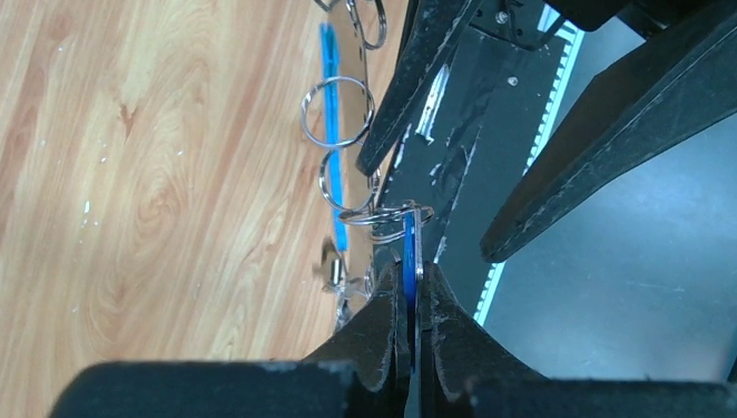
the spot at [120, 106] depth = 0.380 meters
measured distance the spot at [474, 93] to the spot at [636, 239] = 0.223 meters
the spot at [636, 239] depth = 0.458 meters
